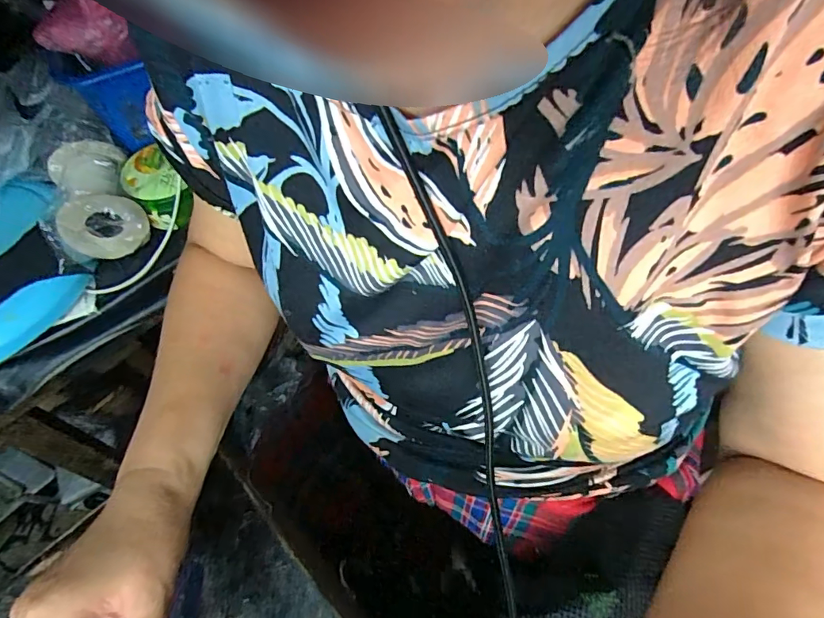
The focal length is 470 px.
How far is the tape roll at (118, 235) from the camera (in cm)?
52.9
